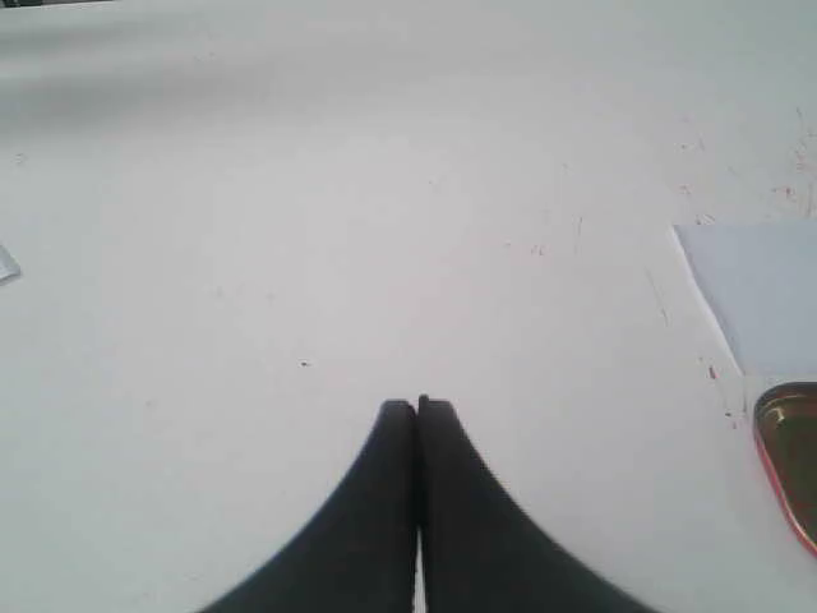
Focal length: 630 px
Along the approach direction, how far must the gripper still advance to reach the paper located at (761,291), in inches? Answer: Close to 7.6 in.
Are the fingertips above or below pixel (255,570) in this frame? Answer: The fingertips appear above pixel (255,570) in the frame.
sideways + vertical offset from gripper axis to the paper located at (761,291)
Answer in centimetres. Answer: Go 17.5 cm right and 4.6 cm down.
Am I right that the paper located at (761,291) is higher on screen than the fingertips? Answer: Yes.
